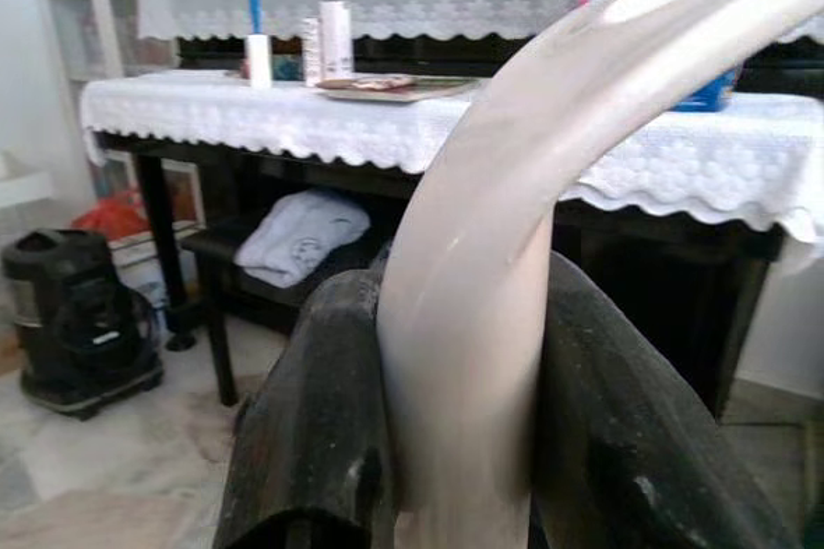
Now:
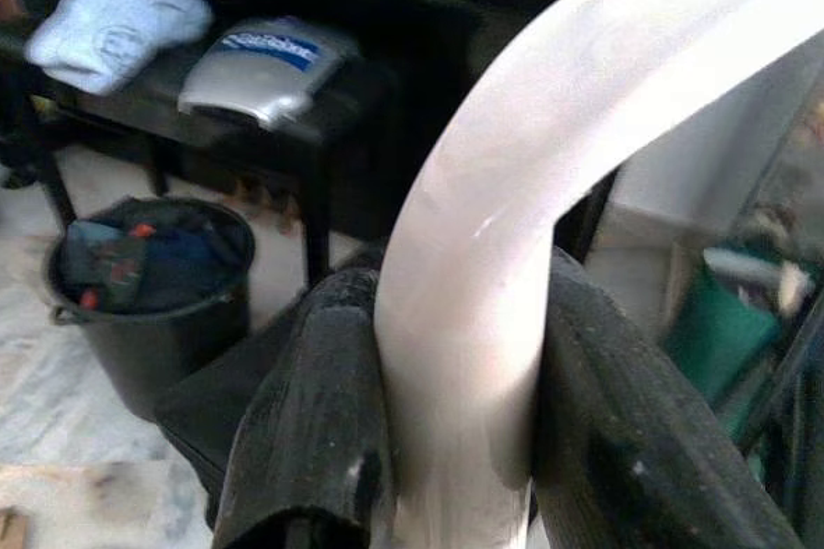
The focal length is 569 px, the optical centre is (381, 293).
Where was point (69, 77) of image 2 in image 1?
[265, 275]
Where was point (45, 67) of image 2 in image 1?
[246, 268]
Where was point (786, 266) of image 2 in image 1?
out of view
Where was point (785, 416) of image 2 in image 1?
out of view
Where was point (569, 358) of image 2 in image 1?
on the gripper
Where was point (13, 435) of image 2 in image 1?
out of view
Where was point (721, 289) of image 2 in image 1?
out of view
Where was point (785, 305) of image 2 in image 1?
out of view
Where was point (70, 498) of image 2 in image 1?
out of view
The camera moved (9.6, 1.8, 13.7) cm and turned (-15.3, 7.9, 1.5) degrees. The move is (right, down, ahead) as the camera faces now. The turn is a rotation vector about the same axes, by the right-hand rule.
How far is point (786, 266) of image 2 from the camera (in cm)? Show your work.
Same point in image 1: out of view, so can't triangulate
Estimated depth ≈ 89.2 cm
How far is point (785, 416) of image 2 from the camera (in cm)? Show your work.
Same point in image 1: out of view, so can't triangulate
Estimated depth ≈ 53.8 cm
